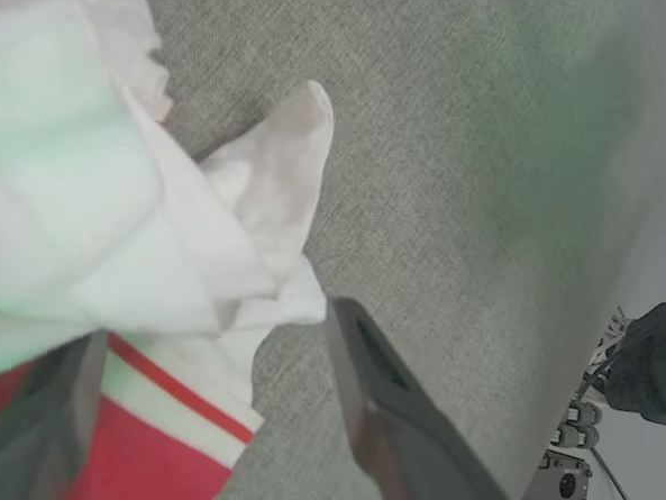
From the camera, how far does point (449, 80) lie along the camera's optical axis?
196mm

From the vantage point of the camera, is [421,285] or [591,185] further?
[591,185]

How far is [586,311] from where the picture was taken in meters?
0.26

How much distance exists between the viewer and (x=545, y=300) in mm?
242

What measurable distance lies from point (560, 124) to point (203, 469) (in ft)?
0.63

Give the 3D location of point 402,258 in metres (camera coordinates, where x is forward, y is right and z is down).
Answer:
(0.189, 0.022, 0.003)

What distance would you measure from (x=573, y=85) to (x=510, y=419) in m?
0.14

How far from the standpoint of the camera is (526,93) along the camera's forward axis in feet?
0.73

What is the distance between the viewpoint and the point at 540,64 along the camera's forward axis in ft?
0.74

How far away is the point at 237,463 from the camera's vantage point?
0.15 metres

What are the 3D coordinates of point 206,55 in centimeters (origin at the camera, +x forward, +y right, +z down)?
(14.0, -3.3, -5.1)

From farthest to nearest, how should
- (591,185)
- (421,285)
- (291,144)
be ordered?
(591,185), (421,285), (291,144)

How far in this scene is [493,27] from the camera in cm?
20.8

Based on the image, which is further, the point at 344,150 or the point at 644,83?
the point at 644,83

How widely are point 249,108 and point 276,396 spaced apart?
82mm

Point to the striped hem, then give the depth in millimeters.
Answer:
[170, 397], 121 millimeters

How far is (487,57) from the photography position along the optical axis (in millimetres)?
208

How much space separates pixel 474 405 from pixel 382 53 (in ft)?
0.43
